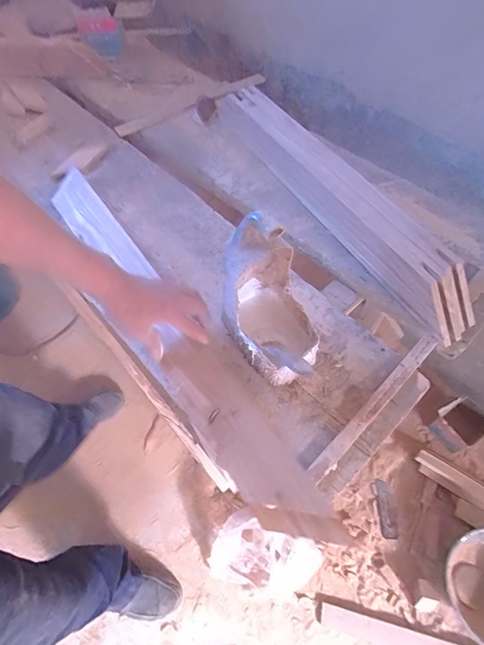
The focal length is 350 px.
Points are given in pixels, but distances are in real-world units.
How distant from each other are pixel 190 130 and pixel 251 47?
506mm

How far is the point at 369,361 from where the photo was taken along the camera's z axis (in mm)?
551

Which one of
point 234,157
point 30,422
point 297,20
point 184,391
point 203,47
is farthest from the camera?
point 203,47

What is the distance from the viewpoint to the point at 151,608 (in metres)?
0.90

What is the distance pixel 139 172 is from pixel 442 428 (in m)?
1.13

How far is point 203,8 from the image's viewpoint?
126.8 centimetres

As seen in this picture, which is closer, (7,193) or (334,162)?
(7,193)

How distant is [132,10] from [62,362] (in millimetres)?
1245

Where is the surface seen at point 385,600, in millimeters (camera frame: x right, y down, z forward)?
(379, 734, 922)

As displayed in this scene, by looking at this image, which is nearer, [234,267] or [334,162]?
[234,267]

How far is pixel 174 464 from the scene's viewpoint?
3.687ft

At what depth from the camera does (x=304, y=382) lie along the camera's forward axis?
0.53 metres

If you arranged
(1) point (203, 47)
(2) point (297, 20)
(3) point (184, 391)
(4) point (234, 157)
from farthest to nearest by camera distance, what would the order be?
1. (1) point (203, 47)
2. (2) point (297, 20)
3. (4) point (234, 157)
4. (3) point (184, 391)

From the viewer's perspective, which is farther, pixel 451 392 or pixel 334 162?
pixel 451 392

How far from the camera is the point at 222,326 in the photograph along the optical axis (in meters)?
0.57

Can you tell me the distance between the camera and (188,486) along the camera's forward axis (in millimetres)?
1090

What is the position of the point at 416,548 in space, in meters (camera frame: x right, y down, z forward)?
(0.489, 0.635, 0.982)

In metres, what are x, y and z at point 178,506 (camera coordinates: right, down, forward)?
(-0.195, 0.562, 1.066)

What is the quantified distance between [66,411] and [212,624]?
0.70 m

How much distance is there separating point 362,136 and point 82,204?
839 millimetres

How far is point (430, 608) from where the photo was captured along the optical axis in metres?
0.90

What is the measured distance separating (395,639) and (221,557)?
47.7cm

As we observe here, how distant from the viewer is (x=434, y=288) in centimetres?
52.9
